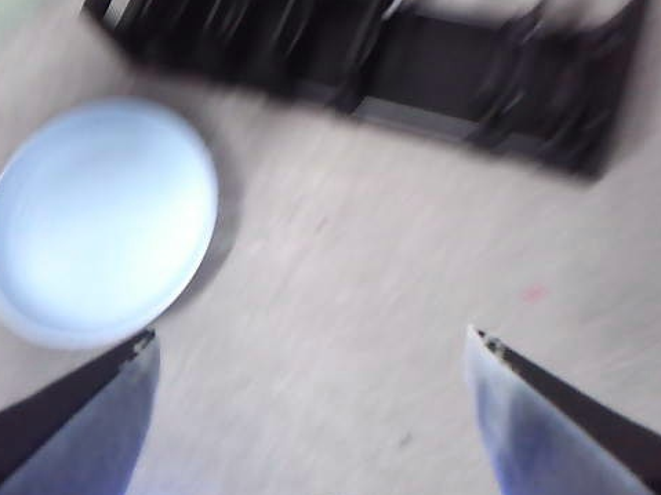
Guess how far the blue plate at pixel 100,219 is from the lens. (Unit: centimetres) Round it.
51 centimetres
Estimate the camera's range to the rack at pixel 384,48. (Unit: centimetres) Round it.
49 centimetres
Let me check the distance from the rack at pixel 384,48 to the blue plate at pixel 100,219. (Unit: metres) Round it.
0.27 metres
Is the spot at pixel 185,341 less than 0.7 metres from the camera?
yes
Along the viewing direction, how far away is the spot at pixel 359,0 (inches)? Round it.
20 inches
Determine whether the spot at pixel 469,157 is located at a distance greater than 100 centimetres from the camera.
no
